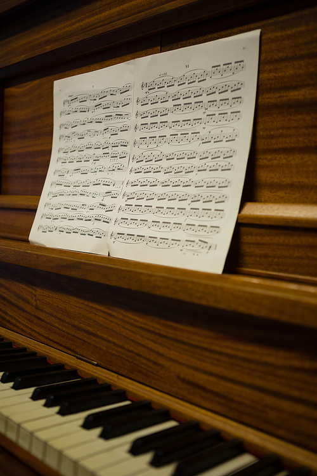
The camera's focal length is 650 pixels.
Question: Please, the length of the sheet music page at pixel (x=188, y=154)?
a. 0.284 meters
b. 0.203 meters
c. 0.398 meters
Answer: a

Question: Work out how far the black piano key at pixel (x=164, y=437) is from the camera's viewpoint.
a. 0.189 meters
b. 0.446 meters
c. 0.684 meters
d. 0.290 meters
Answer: c

